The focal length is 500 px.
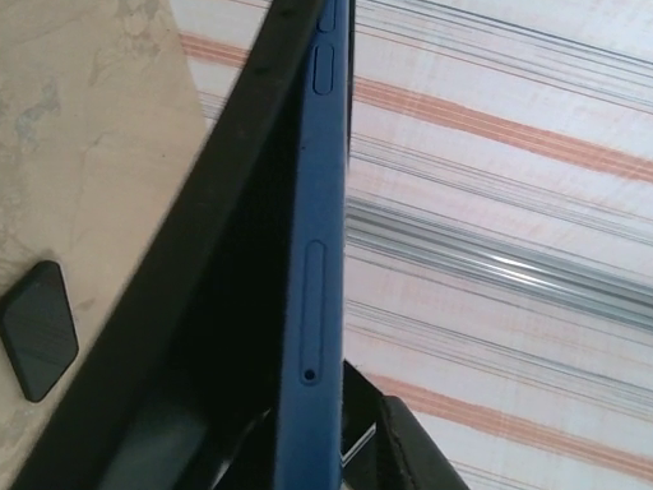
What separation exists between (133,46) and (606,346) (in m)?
0.81

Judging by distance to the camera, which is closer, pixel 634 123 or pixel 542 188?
pixel 634 123

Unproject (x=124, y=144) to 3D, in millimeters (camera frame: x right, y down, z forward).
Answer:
(-219, -109, 541)

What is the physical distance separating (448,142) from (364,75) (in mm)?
140

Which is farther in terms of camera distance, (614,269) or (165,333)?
(614,269)

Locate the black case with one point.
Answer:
(214, 280)

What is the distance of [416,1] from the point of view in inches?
18.01

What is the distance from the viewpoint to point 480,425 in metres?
0.76

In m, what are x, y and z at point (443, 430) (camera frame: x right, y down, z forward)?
(0.178, 0.282, 0.750)

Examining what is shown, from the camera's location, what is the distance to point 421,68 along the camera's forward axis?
1.734 ft

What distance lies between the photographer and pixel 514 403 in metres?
0.77

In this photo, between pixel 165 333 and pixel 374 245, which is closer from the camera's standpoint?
pixel 165 333

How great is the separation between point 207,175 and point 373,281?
0.76m

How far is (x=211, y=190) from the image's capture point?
7.8 centimetres

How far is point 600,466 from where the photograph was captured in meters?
0.74

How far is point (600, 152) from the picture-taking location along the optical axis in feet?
1.83

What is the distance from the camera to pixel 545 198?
664 mm

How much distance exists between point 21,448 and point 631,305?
2.910ft
